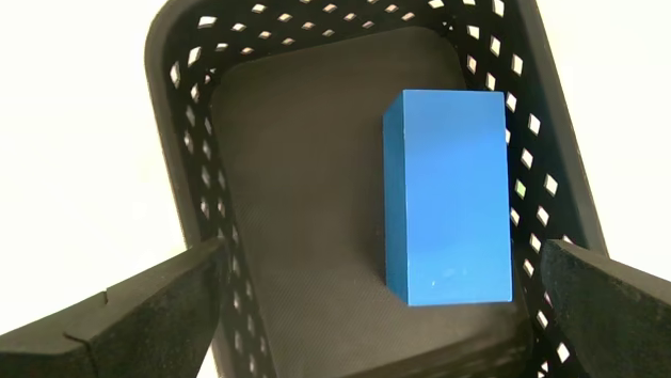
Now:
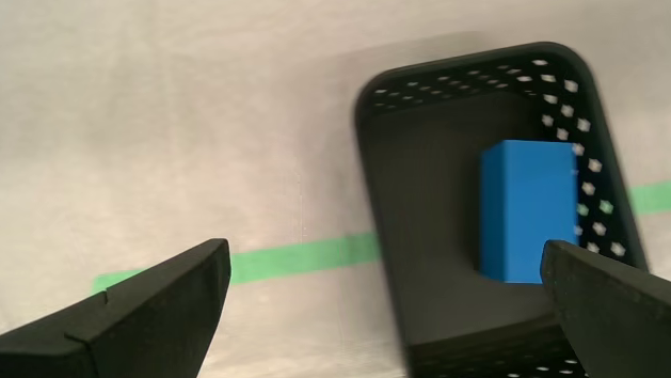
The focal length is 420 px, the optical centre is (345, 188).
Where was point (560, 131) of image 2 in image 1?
[490, 78]
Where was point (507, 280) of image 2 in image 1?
[409, 302]
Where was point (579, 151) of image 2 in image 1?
[510, 103]
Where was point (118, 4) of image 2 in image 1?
out of view
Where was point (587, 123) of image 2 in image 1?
[519, 61]
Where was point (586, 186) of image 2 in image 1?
[525, 155]
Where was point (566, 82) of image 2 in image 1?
[493, 2]
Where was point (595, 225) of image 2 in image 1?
[540, 211]
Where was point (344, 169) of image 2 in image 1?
hidden
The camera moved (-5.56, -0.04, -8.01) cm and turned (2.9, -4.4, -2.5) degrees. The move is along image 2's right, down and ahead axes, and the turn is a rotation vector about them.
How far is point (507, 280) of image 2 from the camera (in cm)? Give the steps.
In image 1: (409, 302)
Lens distortion: small
Corrected for the turn = (409, 302) rotated by (-2.9, 4.4, 2.5) degrees = (438, 331)
Parallax in x = 438 - 507 = -69 px
Pixels from centre = 438 - 345 = 93 px
Depth = (focal length * move right - pixels from centre * move ahead) / parallax = (420 * (-5.56) - 93 * (-8.01)) / (-69) = (-2335.2 - (-744.93)) / (-69) = -1590.27 / (-69) = 23.0 cm
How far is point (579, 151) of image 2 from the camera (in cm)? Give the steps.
In image 1: (510, 103)
Lens distortion: small
Corrected for the turn = (510, 103) rotated by (-2.9, 4.4, 2.5) degrees = (550, 131)
Parallax in x = 550 - 579 = -29 px
Pixels from centre = 550 - 345 = 205 px
Depth = (focal length * move right - pixels from centre * move ahead) / parallax = (420 * (-5.56) - 205 * (-8.01)) / (-29) = (-2335.2 - (-1642.05)) / (-29) = -693.15 / (-29) = 23.9 cm
